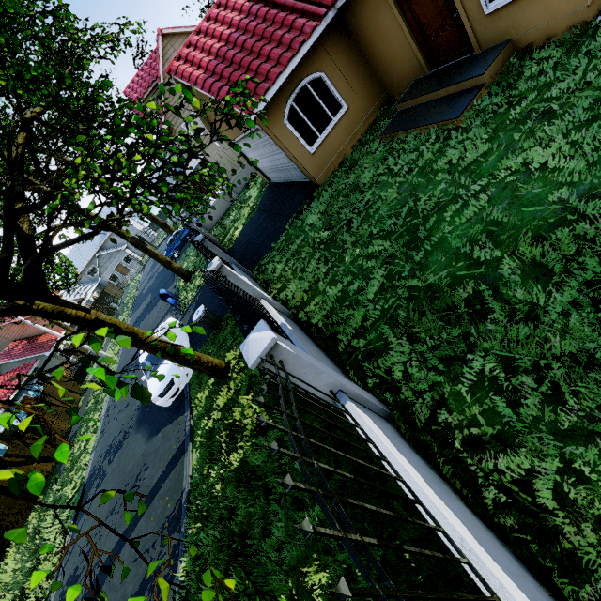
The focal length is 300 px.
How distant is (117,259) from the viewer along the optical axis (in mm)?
50438

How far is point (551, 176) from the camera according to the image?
14.4ft

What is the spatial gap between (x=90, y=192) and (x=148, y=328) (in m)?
18.0

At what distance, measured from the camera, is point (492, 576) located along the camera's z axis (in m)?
2.06

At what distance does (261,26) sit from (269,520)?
12.8 meters

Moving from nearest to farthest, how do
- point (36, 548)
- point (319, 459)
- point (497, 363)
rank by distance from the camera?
1. point (497, 363)
2. point (319, 459)
3. point (36, 548)

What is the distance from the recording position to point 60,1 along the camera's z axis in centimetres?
623

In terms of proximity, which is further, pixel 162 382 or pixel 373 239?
pixel 162 382

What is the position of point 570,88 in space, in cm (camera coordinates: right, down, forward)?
(470, -369, 523)

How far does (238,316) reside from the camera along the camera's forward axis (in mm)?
3838

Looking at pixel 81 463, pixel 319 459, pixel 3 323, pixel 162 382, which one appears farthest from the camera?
pixel 3 323

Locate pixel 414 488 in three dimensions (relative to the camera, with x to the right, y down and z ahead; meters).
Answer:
(1.02, 1.68, 2.68)

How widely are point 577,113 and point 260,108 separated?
7330mm

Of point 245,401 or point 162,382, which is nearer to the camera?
point 245,401

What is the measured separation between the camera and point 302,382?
3.29m

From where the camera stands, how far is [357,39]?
9.43 m

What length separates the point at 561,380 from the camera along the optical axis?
3102 millimetres

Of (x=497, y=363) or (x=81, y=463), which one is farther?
(x=81, y=463)

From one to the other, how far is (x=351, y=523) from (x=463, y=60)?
10278 mm

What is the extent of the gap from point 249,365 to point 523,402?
2.93 m

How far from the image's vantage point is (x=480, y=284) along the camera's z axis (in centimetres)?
470

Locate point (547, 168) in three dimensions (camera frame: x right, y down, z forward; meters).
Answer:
(3.88, -2.07, 4.71)

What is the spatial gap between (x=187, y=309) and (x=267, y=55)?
1149 centimetres
